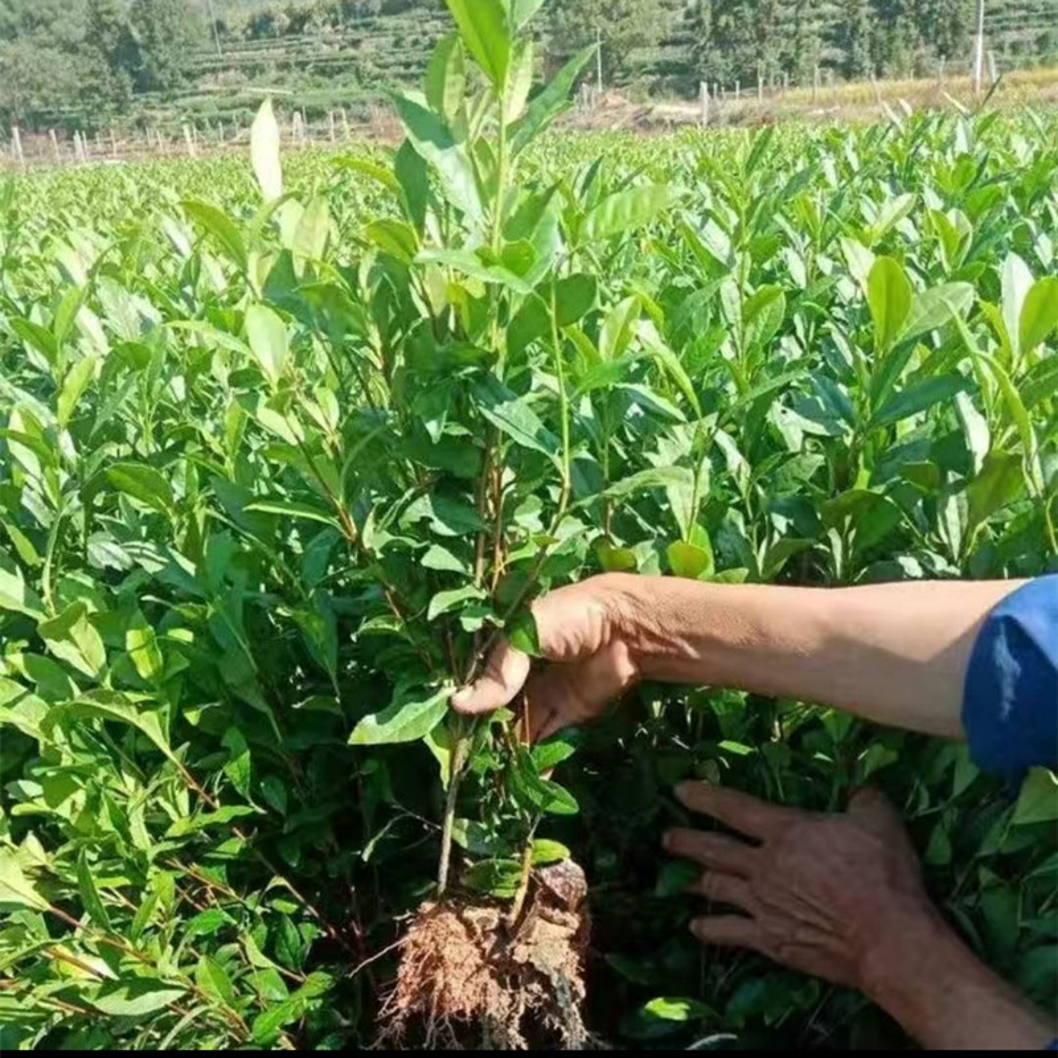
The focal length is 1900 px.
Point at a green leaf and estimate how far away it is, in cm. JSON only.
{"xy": [114, 713], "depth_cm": 122.7}
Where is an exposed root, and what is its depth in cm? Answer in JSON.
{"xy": [489, 977], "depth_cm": 126.5}
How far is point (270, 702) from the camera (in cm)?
132.8
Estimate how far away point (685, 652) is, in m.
1.266
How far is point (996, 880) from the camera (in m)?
1.222
